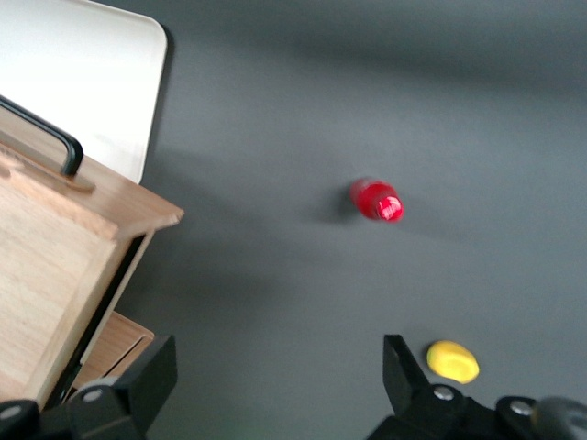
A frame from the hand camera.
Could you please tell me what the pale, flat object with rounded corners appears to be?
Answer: A white tray
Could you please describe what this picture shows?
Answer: A robot's black gripper is above a grey surface with a light wooden cabinet with a black handle, part of a white tray, a small red bottle-like object and a rounded yellow object.
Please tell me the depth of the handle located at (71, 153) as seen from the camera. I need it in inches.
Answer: 12
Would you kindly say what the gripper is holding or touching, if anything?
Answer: The gripper does not appear to be holding or touching anything.
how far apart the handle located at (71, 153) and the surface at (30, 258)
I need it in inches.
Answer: 6
